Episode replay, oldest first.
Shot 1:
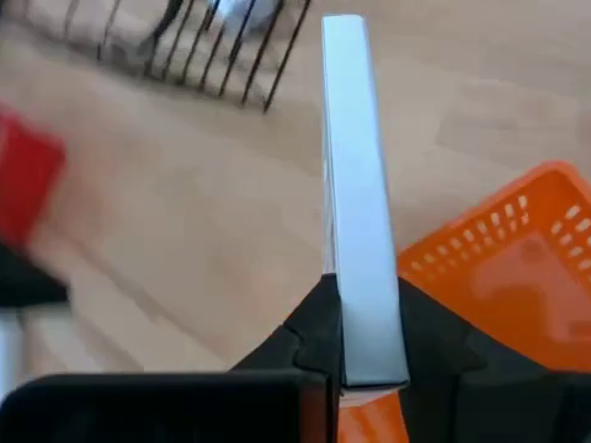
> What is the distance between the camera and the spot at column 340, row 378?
78 millimetres.
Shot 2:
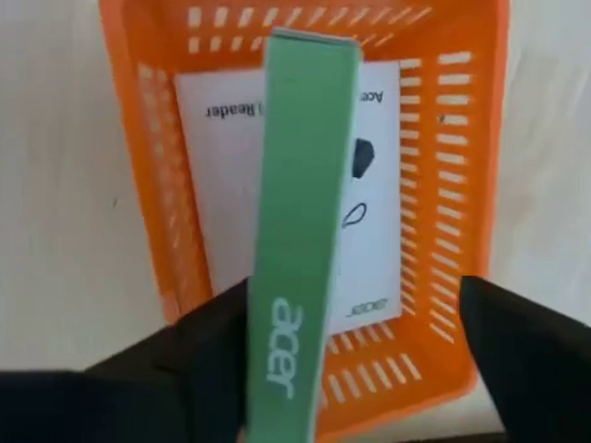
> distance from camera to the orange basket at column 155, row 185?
99 millimetres.
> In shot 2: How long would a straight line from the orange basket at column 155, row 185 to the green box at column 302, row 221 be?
48 millimetres.
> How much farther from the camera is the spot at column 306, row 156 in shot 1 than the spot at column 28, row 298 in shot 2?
126 millimetres.
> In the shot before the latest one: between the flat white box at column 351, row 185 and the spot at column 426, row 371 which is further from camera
The flat white box at column 351, row 185.
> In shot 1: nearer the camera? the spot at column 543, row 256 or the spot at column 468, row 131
The spot at column 543, row 256.
